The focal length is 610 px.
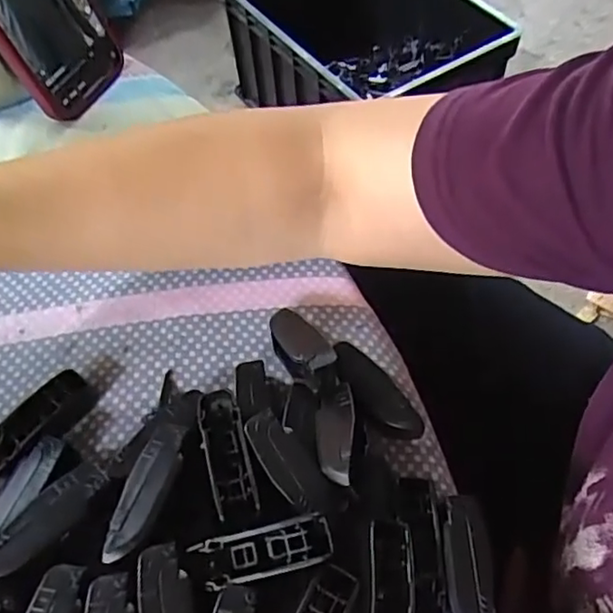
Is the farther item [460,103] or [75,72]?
[75,72]

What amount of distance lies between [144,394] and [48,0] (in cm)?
26.6

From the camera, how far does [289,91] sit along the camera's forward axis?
141.8 centimetres

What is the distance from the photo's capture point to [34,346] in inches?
12.19

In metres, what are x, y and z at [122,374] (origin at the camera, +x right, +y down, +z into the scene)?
(-0.088, 0.033, 0.297)

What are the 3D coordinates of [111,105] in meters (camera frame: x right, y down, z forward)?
(-0.131, -0.135, 0.419)

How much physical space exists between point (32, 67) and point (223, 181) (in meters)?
0.194

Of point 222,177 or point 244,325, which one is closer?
point 222,177

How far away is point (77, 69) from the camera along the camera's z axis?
1.342ft

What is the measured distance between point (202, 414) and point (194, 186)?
0.325 feet

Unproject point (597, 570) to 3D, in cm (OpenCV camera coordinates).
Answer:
(13.9, 12.6, 28.7)

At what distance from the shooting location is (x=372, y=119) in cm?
29.6

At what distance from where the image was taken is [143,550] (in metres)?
0.220

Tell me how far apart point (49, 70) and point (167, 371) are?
8.82 inches

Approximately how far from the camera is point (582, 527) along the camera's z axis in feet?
0.961

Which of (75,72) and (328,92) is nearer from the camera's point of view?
(75,72)

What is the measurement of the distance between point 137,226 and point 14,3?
0.645ft

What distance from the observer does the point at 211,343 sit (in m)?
0.306

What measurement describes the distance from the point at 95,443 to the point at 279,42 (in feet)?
4.038

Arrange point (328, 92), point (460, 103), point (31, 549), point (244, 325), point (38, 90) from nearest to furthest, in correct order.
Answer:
point (31, 549), point (460, 103), point (244, 325), point (38, 90), point (328, 92)

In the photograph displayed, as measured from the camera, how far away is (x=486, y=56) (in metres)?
1.275

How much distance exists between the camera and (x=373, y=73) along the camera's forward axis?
1.421 meters

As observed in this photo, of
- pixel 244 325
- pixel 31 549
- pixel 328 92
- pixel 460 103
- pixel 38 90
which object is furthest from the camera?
pixel 328 92
